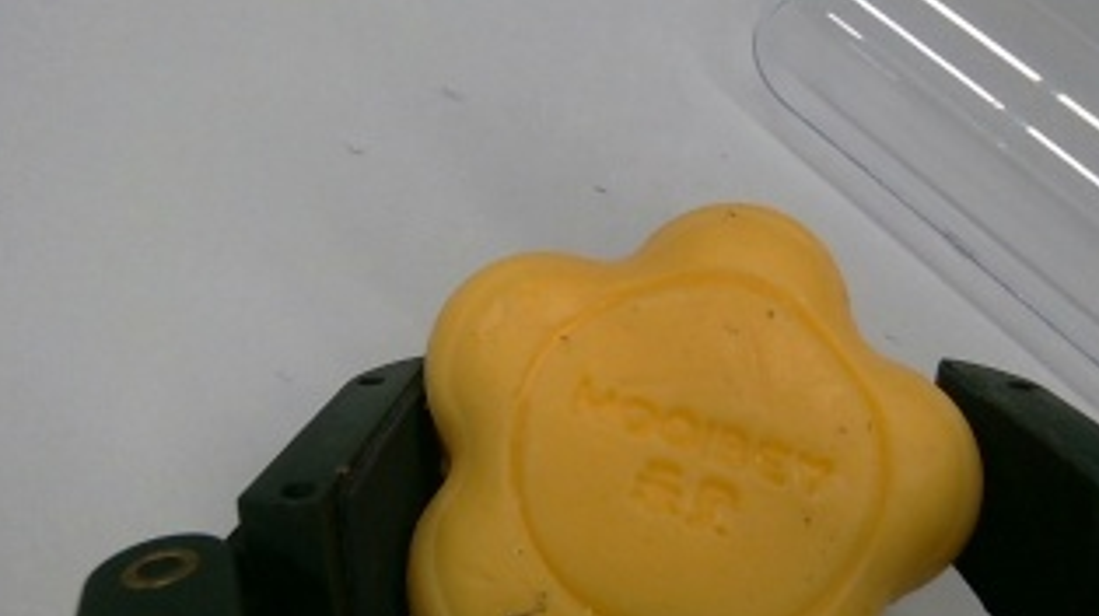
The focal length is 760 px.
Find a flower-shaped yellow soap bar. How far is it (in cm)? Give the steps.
Location: (708, 491)
Opposite edges: (430, 384), (940, 569)
Apparent size = √((940 − 430)² + (569 − 384)²) = 543 px
Physical size ≈ 5.4 cm
Distance = focal length × physical size / apparent size = 760 × 5.4 / 543 = 7.6 cm
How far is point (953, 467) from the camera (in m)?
0.074
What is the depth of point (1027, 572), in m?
0.077
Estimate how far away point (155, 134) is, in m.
0.141
